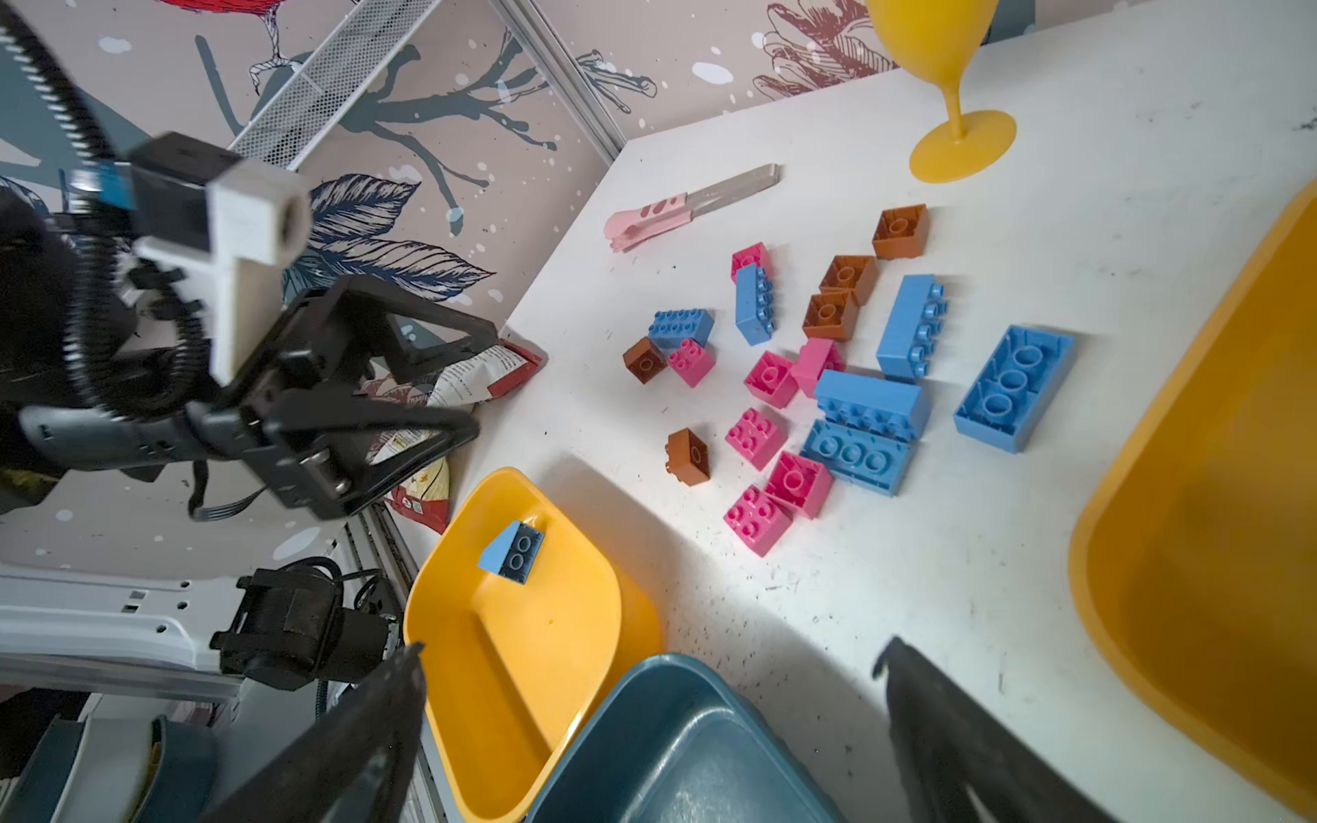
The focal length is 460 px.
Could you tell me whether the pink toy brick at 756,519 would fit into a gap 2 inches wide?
Yes.

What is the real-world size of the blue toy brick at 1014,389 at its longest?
2.8 inches.

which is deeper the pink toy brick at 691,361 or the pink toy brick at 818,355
The pink toy brick at 691,361.

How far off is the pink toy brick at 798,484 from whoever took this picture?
12.4 inches.

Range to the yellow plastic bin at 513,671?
15.5 inches.

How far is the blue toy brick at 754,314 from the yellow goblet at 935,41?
8.0 inches.

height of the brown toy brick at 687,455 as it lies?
1.2 inches.

